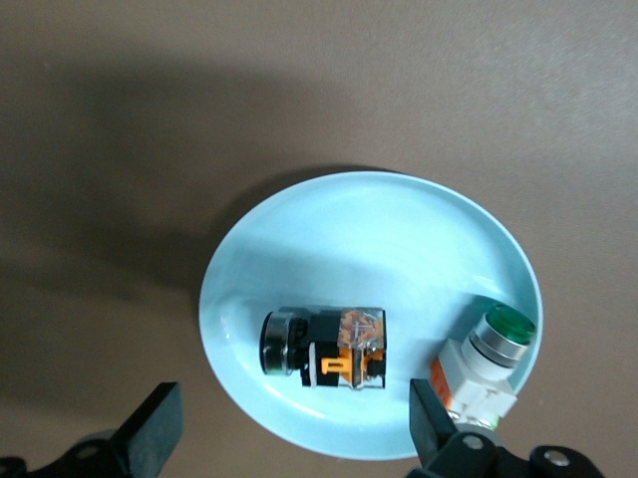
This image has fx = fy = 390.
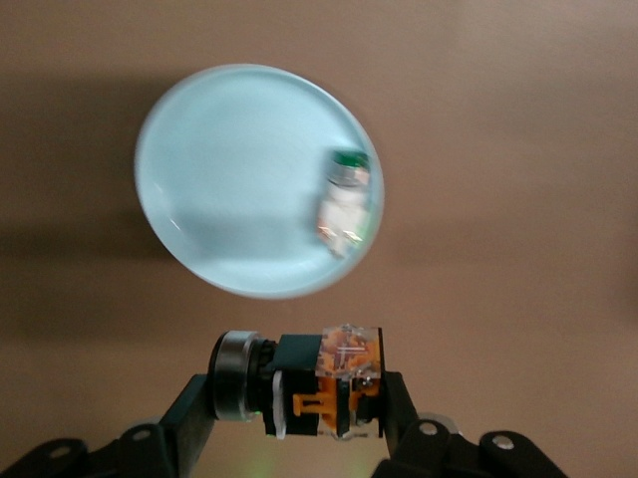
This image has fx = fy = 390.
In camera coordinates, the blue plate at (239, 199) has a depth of 31.3 centimeters.
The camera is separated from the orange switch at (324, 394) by 13.8 centimeters.
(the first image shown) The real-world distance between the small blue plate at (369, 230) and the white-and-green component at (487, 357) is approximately 9.0 centimeters.
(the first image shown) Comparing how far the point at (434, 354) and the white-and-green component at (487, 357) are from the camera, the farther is the point at (434, 354).
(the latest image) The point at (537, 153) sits 29.1 centimeters from the camera.
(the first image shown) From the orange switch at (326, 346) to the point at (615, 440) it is 20.8 centimeters.
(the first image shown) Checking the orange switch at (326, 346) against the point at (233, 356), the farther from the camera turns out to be the point at (233, 356).
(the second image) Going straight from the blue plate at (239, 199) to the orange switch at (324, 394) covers 20.8 centimeters.
